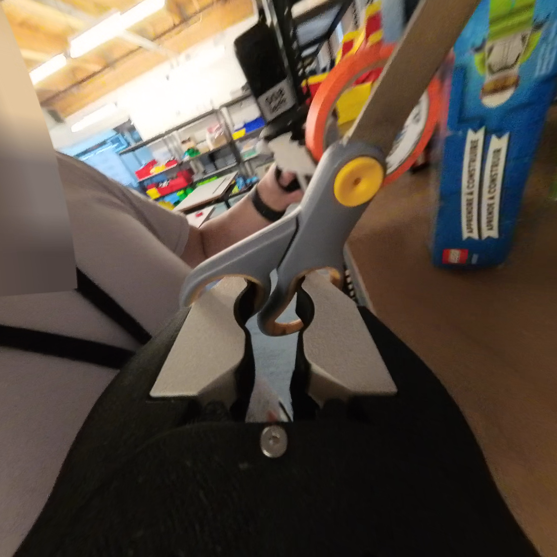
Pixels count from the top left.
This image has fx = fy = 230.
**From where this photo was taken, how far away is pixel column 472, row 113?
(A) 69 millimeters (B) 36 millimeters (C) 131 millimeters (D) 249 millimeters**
(C) 131 millimeters

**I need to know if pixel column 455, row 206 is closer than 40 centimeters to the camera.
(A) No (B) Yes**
(B) Yes

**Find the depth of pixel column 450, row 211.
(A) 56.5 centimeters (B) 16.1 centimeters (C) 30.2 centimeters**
(B) 16.1 centimeters

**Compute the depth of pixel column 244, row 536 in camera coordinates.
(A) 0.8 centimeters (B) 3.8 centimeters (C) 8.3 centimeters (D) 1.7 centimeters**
(B) 3.8 centimeters

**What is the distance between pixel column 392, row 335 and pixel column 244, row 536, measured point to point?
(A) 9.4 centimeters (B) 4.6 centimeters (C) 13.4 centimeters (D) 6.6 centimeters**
(D) 6.6 centimeters

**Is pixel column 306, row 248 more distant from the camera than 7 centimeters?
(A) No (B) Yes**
(B) Yes

